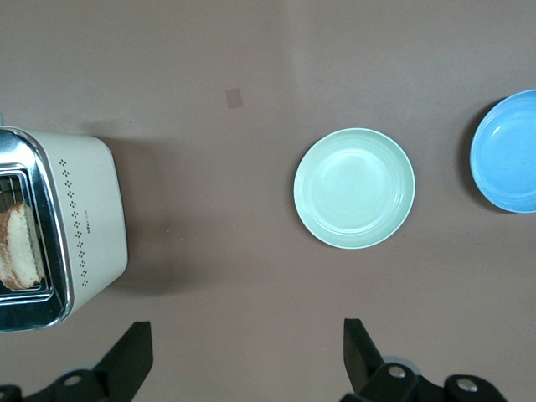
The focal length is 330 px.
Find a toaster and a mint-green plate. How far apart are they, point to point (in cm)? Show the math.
Toaster: at (76, 218), depth: about 41.4 cm
Mint-green plate: at (353, 188), depth: about 54.7 cm
Gap in the image plane: about 39.2 cm
Depth gap = 54.7 - 41.4 = 13.3 cm
Straight-line distance = sqrt(gap in the image plane^2 + depth gap^2) = sqrt(39.2^2 + 13.3^2) = 41.4 cm
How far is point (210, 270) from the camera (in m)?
0.576
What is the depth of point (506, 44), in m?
0.519
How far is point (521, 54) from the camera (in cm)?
52.1
